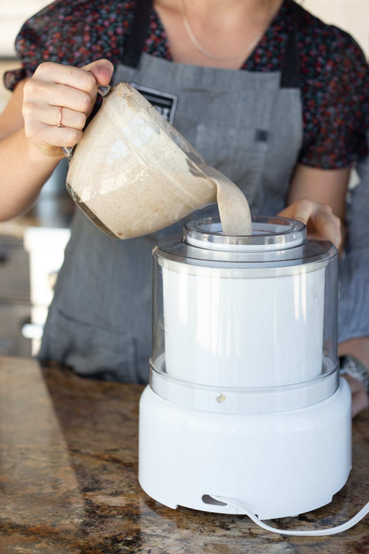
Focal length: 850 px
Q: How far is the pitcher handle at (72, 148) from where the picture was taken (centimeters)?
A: 83.5 centimeters
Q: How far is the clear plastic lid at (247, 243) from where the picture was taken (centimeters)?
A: 82.3 centimeters
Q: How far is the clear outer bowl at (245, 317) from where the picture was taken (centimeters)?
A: 79.9 centimeters
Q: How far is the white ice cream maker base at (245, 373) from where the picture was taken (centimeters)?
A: 80.8 centimeters
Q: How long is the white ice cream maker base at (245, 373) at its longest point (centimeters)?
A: 28.6 centimeters
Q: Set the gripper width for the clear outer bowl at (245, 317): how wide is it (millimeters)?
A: 191 millimeters
